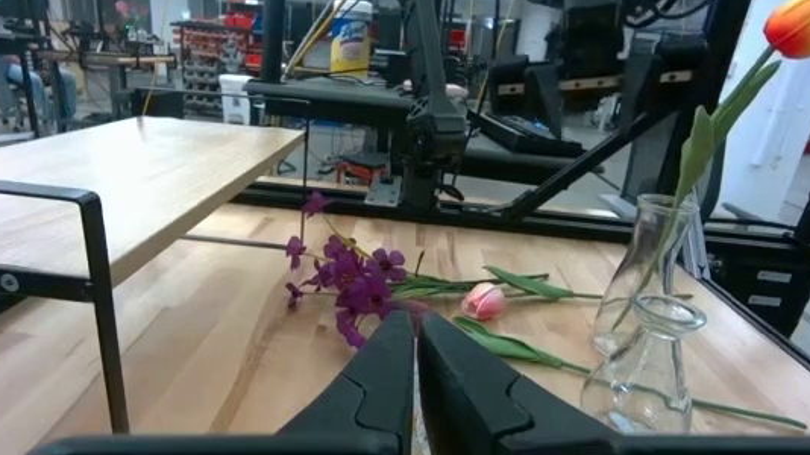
Q1. How much more forward travel do the fingers need to be level with the pink tulip at pixel (483, 304)?
1. 0.552 metres 2. 0.121 metres 3. 0.201 metres 4. 0.333 metres
A1. 4.

Q2. gripper has to go right for the pink tulip at pixel (483, 304)?
1. No 2. Yes
A2. 2.

